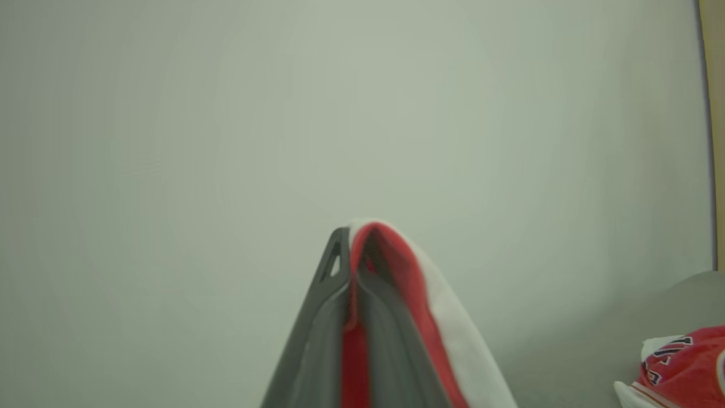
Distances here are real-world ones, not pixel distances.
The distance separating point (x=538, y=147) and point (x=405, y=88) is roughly 0.476 m.
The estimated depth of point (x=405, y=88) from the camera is 0.834 m.
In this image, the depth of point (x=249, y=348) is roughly 0.685 m.
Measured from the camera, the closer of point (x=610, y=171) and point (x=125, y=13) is point (x=125, y=13).
